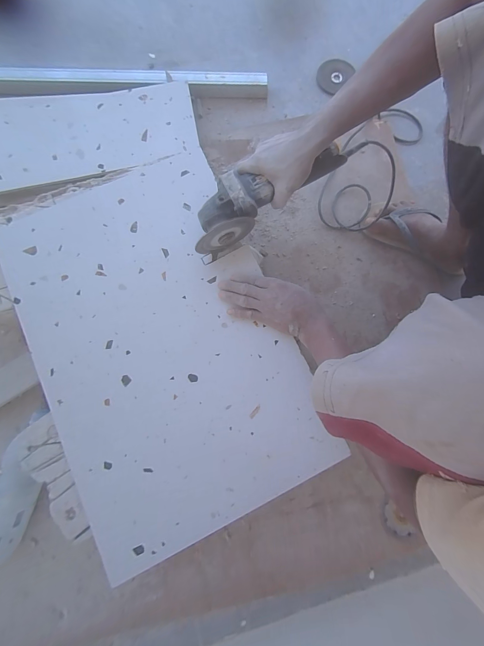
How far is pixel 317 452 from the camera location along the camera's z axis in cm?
44.1

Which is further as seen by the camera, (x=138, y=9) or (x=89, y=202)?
(x=138, y=9)

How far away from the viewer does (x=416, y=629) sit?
482 millimetres

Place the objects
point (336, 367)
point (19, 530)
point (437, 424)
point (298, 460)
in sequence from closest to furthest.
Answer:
1. point (437, 424)
2. point (336, 367)
3. point (298, 460)
4. point (19, 530)

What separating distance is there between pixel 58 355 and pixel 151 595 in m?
0.45

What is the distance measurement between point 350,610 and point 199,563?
0.28 meters

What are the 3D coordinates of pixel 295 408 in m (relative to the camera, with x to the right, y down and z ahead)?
(0.092, 0.129, 0.451)

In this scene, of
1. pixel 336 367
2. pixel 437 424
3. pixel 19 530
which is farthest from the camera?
pixel 19 530

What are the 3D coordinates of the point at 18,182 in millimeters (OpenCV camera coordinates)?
(-440, -292, 559)

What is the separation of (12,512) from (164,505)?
0.903 feet

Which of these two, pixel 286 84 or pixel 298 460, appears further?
pixel 286 84

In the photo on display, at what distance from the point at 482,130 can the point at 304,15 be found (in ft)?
2.30

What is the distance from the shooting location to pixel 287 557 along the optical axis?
52.9cm

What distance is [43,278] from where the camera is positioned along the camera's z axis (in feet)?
1.61

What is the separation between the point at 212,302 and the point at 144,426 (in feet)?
0.72

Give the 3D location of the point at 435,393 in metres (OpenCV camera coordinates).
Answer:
(0.113, 0.039, 0.151)

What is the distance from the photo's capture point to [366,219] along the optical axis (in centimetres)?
52.9

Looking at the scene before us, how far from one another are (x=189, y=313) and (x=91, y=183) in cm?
31.4

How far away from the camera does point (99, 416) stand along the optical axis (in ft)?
1.56

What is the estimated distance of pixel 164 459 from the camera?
1.532 ft

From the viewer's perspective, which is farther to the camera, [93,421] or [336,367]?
[93,421]

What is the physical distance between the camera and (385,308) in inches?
21.30

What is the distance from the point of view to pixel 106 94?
563 mm
